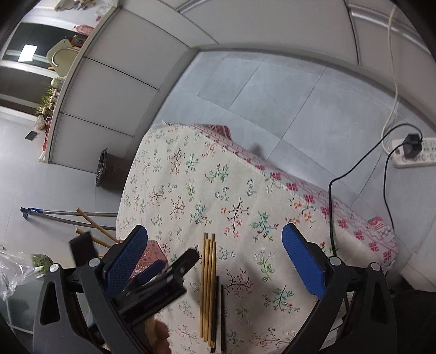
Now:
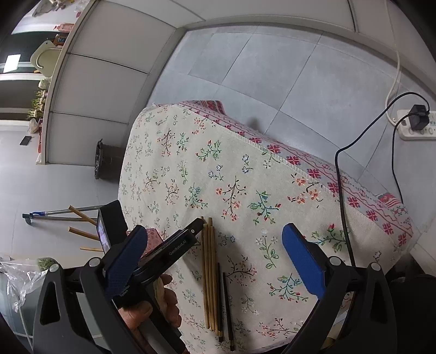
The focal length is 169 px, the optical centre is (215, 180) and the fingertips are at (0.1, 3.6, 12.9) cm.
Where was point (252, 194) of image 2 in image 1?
[254, 214]
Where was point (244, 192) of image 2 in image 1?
[246, 212]
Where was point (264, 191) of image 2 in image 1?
[265, 212]
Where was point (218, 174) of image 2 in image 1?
[224, 195]
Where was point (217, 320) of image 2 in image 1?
[211, 331]
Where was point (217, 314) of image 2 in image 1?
[212, 324]
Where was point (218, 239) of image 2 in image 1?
[219, 254]
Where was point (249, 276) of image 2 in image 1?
[246, 289]
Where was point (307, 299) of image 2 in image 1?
[298, 310]
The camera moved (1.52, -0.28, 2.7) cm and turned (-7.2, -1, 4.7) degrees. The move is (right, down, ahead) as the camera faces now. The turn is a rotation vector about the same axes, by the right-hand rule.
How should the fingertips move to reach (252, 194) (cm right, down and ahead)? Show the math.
In image 1: (254, 214)
Lens distortion: small
Without the rotation = (254, 214) rotated by (7.2, 1, -4.7) degrees = (258, 189)
Parallax in x = 258 − 252 = 6 px, too small to triangulate
Depth by eye ≈ 20.6 cm
Right of the camera = (x − centre x) × depth ÷ focal length = (252 − 215) × 20.6 ÷ 169 = 4.5 cm
Down from the camera = (y − centre y) × depth ÷ focal length = (194 − 180) × 20.6 ÷ 169 = 1.7 cm
Offset = (right, down, depth) − fingertips = (4.5, 1.7, 20.6) − (0.1, 3.6, 12.9) = (4.4, -1.9, 7.7) cm
If I closed now, would that point be between the fingertips? no
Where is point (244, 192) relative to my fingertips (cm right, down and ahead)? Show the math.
In image 1: (246, 212)
Lens distortion: small
Without the rotation = (246, 212) rotated by (7.2, 1, -4.7) degrees = (250, 188)
Parallax in x = 250 − 244 = 6 px, too small to triangulate
Depth by eye ≈ 21.5 cm
Right of the camera = (x − centre x) × depth ÷ focal length = (244 − 215) × 21.5 ÷ 169 = 3.7 cm
Down from the camera = (y − centre y) × depth ÷ focal length = (192 − 180) × 21.5 ÷ 169 = 1.5 cm
Offset = (right, down, depth) − fingertips = (3.7, 1.5, 21.5) − (0.1, 3.6, 12.9) = (3.6, -2.1, 8.6) cm
If I closed now, would that point be between the fingertips? no
